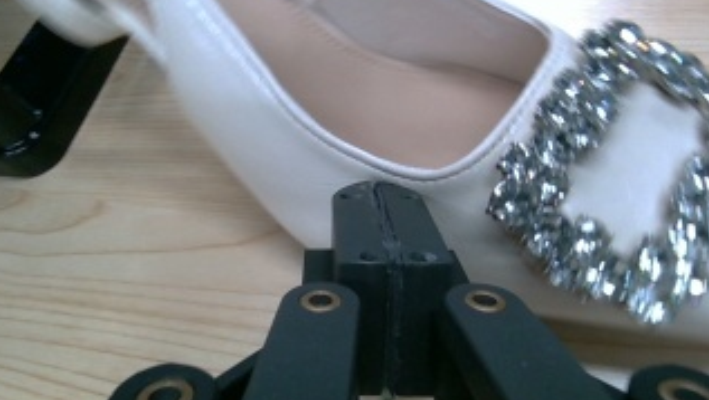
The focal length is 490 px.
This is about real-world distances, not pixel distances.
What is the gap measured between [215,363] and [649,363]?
0.343ft

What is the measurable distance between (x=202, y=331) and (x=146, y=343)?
0.017m

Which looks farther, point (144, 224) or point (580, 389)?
point (144, 224)

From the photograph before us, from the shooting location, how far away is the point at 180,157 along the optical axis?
0.545 ft

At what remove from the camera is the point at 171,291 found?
14.1 centimetres

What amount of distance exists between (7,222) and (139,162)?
0.050m

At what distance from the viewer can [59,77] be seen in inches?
7.04

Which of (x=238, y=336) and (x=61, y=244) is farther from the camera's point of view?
(x=61, y=244)

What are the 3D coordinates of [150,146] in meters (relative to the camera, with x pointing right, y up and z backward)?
(-0.073, 0.019, -0.170)

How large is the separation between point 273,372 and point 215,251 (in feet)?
0.309

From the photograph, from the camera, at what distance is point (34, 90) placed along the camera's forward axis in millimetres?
176

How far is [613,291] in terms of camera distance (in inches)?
4.03

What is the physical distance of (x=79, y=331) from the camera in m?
0.139

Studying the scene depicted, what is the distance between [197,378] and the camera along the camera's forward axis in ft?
0.189

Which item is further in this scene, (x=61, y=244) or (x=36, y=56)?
(x=36, y=56)

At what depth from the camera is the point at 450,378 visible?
7.3cm

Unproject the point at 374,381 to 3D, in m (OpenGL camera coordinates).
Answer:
(0.003, -0.029, -0.078)

